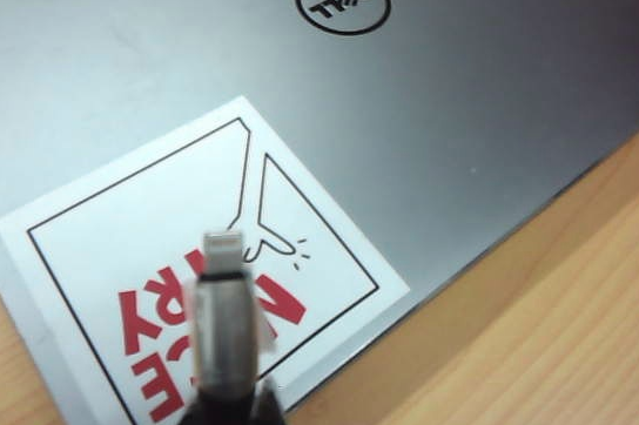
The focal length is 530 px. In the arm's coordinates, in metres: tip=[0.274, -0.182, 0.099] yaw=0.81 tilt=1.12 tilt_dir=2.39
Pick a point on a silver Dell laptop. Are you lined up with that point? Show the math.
Silver Dell laptop: pixel (449, 59)
Spot straight below the gripper: (236, 400)
Offset right in the picture ≈ 0.070 m
Offset up in the picture ≈ 0.140 m
Picture right, in the arm's axes = (cos(yaw), sin(yaw)) = (cos(0.81), sin(0.81)) = (0.689, 0.724)
Picture up, in the arm's axes = (-sin(yaw), cos(yaw)) = (-0.724, 0.689)
Move = offset right * picture right + offset up * picture up = 0.070 * (0.689, 0.724) + 0.140 * (-0.724, 0.689) = (-0.053, 0.147) m
Goal = tip + move = (0.274, -0.182) + (-0.053, 0.147) = (0.221, -0.035) m
Distance to move = sqrt((-0.053)^2 + 0.147^2) = 0.156 m
Lined up (within 0.02 m)? 0.156 >= 0.02, so no
